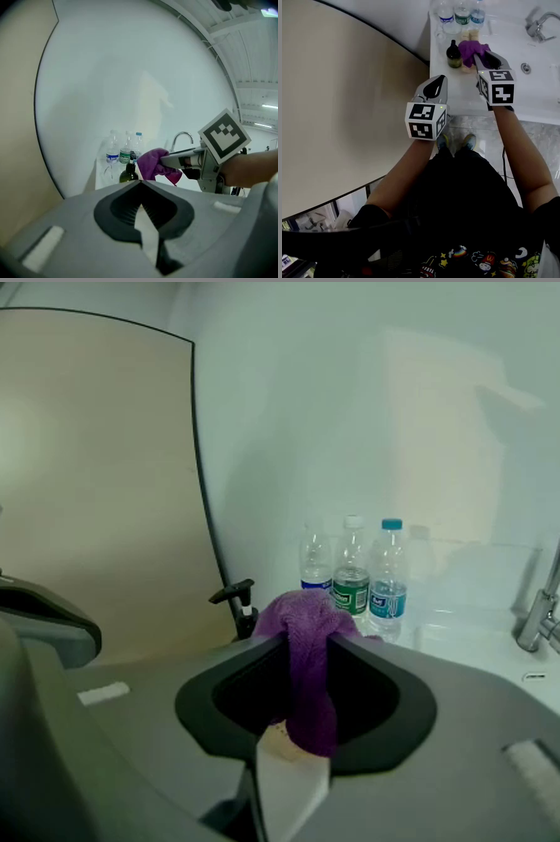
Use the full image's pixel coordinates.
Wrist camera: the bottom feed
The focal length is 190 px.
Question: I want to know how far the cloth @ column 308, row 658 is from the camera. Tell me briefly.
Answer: Around 0.097 meters.

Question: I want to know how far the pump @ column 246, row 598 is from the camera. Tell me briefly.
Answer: Around 0.175 meters.

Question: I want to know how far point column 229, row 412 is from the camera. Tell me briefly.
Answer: Around 0.477 meters.

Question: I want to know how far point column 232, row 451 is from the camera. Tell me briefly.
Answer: Around 0.510 meters.

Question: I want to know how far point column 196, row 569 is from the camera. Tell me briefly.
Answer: Around 0.616 meters.

